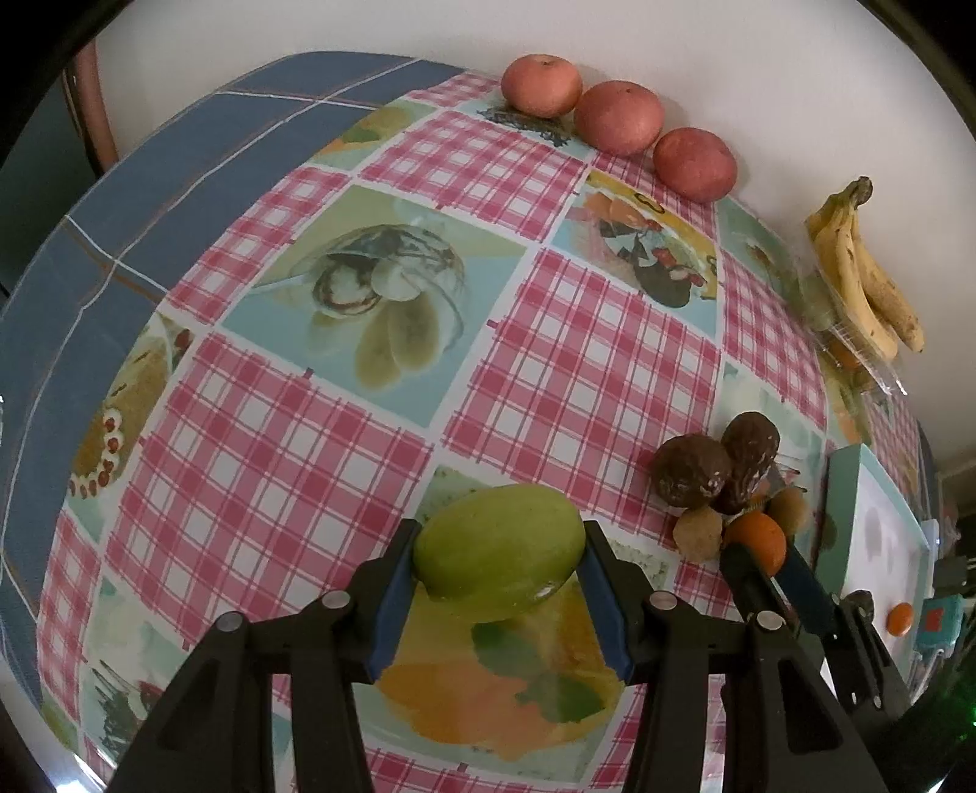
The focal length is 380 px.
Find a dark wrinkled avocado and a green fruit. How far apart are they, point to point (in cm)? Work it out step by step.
Dark wrinkled avocado: pixel (689, 466), depth ~ 13.9 cm
Green fruit: pixel (499, 549), depth ~ 9.1 cm
Offset in the image plane ~ 8.0 cm
Depth offset = 13.9 - 9.1 = 4.8 cm
Straight-line distance = sqrt(offset in the image plane**2 + depth offset**2) = sqrt(8.0**2 + 4.8**2) = 9.3 cm
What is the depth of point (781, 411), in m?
0.191
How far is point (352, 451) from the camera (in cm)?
13.4
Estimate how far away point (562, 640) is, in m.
0.130
